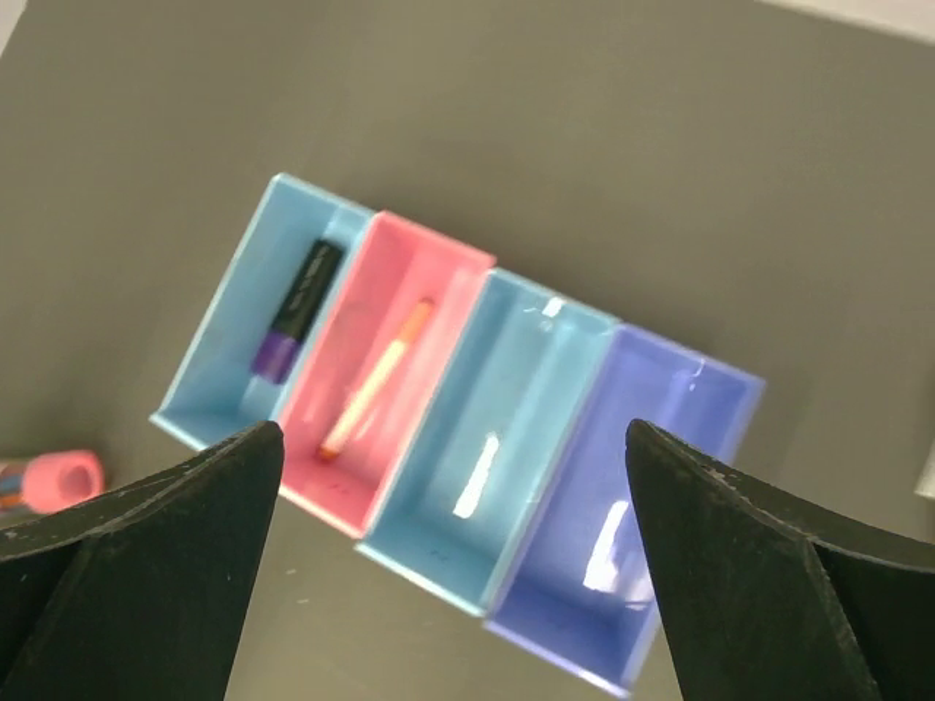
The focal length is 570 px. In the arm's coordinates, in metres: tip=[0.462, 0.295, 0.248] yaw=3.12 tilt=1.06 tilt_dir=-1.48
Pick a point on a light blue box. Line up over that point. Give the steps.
Light blue box: at (215, 397)
Going straight down, the gripper lands at: (528, 447)
Offset right in the picture ~ -0.206 m
Offset up in the picture ~ 0.033 m
Picture right, in the arm's axes = (cos(yaw), sin(yaw)) = (cos(3.12), sin(3.12)) = (-1.000, 0.022)
Picture up, in the arm's axes = (-sin(yaw), cos(yaw)) = (-0.022, -1.000)
Move = offset right * picture right + offset up * picture up = -0.206 * (-1.000, 0.022) + 0.033 * (-0.022, -1.000) = (0.205, -0.038) m
Target = tip + move = (0.462, 0.295) + (0.205, -0.038) = (0.667, 0.257) m
Distance to move = sqrt(0.205**2 + (-0.038)**2) = 0.208 m
Lined up to begin with (within 0.02 m)? 0.208 >= 0.02, so no
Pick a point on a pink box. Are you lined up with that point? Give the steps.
Pink box: at (406, 263)
Going straight down, the gripper lands at: (528, 447)
Offset right in the picture ~ -0.079 m
Offset up in the picture ~ 0.121 m
Picture right, in the arm's axes = (cos(yaw), sin(yaw)) = (cos(3.12), sin(3.12)) = (-1.000, 0.022)
Picture up, in the arm's axes = (-sin(yaw), cos(yaw)) = (-0.022, -1.000)
Move = offset right * picture right + offset up * picture up = -0.079 * (-1.000, 0.022) + 0.121 * (-0.022, -1.000) = (0.076, -0.123) m
Target = tip + move = (0.462, 0.295) + (0.076, -0.123) = (0.538, 0.172) m
Distance to move = sqrt(0.076**2 + (-0.123)**2) = 0.145 m
Lined up (within 0.02 m)? 0.145 >= 0.02, so no
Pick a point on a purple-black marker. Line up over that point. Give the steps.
Purple-black marker: at (303, 300)
Going straight down, the gripper lands at: (528, 447)
Offset right in the picture ~ -0.151 m
Offset up in the picture ~ 0.100 m
Picture right, in the arm's axes = (cos(yaw), sin(yaw)) = (cos(3.12), sin(3.12)) = (-1.000, 0.022)
Picture up, in the arm's axes = (-sin(yaw), cos(yaw)) = (-0.022, -1.000)
Move = offset right * picture right + offset up * picture up = -0.151 * (-1.000, 0.022) + 0.100 * (-0.022, -1.000) = (0.149, -0.103) m
Target = tip + move = (0.462, 0.295) + (0.149, -0.103) = (0.611, 0.192) m
Distance to move = sqrt(0.149**2 + (-0.103)**2) = 0.181 m
Lined up to begin with (within 0.02 m)? 0.181 >= 0.02, so no
